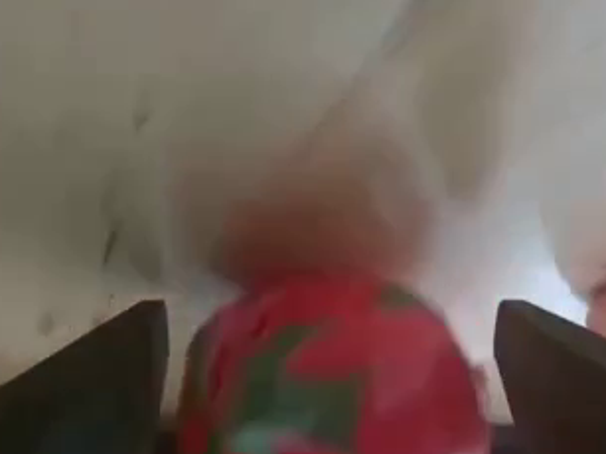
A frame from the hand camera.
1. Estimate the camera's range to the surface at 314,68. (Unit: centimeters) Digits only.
7.9
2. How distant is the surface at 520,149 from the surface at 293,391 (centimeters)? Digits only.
5.1
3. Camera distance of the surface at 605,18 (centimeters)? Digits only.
7.8
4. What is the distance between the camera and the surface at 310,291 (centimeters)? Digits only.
10.3
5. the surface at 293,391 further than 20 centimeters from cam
no
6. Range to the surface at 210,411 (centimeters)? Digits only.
9.7
